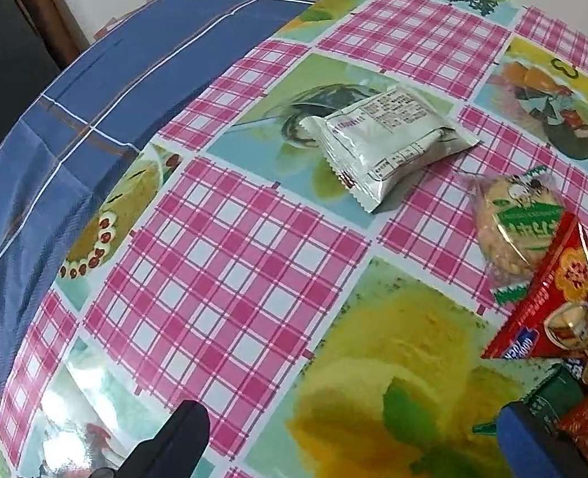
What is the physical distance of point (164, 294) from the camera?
0.566 feet

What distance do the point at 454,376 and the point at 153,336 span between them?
0.15 meters

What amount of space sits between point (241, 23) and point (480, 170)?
10.29 inches

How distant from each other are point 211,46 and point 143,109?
0.285 feet

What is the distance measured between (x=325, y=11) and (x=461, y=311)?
0.919 feet

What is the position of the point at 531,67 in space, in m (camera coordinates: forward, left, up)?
(0.204, -0.178, 0.152)

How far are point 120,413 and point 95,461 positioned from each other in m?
0.04

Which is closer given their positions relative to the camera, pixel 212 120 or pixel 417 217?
pixel 417 217

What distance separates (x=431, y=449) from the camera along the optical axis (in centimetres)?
11.9

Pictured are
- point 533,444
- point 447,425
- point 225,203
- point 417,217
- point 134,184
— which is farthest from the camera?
point 134,184

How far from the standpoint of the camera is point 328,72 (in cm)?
22.7

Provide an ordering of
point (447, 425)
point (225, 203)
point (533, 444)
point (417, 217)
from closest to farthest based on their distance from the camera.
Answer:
point (533, 444)
point (447, 425)
point (417, 217)
point (225, 203)

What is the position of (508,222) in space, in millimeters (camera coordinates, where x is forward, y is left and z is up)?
(139, -99, 12)

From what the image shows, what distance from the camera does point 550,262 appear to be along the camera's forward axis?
103mm

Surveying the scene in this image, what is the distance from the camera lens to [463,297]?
14.6 cm

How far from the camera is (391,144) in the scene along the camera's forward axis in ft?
0.55

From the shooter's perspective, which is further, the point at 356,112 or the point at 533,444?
the point at 356,112

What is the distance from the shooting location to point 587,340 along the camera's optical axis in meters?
0.09

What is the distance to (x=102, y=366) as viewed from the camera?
0.16 m

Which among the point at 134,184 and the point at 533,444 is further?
the point at 134,184

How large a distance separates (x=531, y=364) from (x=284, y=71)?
24.4 cm

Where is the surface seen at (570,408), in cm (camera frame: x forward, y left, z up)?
(9.4, -11.2, -6.5)

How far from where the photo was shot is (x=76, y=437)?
0.14m
